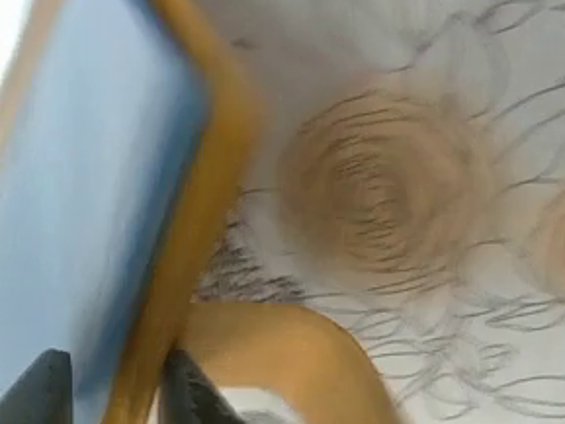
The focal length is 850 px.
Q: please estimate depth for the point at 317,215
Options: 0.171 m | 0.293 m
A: 0.171 m
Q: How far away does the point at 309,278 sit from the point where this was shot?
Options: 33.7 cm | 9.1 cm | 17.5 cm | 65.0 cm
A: 17.5 cm
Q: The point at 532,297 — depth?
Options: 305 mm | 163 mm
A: 163 mm
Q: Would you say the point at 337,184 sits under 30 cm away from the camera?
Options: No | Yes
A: Yes
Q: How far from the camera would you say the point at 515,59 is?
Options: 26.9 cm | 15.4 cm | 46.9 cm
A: 15.4 cm
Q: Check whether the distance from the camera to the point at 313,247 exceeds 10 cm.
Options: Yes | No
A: Yes
